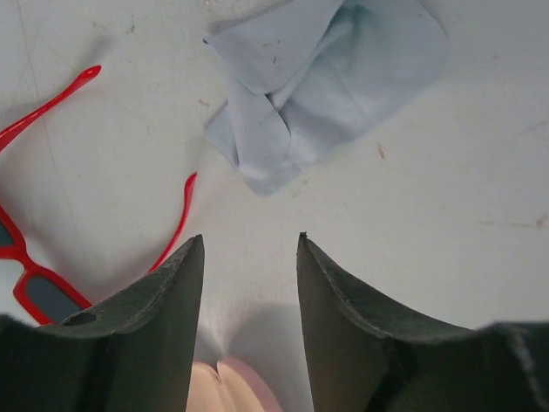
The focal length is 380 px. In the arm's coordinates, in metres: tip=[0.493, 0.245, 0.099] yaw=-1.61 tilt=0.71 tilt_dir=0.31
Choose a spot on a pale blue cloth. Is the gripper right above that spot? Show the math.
Pale blue cloth: at (330, 60)
Where the gripper would land: (288, 201)
Offset right in the picture ≈ 0.021 m
Offset up in the picture ≈ 0.078 m
Picture right, in the arm's axes = (cos(yaw), sin(yaw)) = (cos(-1.61), sin(-1.61)) = (-0.039, -0.999)
Picture up, in the arm's axes = (-sin(yaw), cos(yaw)) = (0.999, -0.039)
Move = offset right * picture right + offset up * picture up = 0.021 * (-0.039, -0.999) + 0.078 * (0.999, -0.039) = (0.077, -0.024) m
Goal = tip + move = (0.493, 0.245) + (0.077, -0.024) = (0.570, 0.221) m
Length of the move = sqrt(0.077^2 + (-0.024)^2) = 0.081 m
Lined up (within 0.02 m)? 0.081 >= 0.02, so no
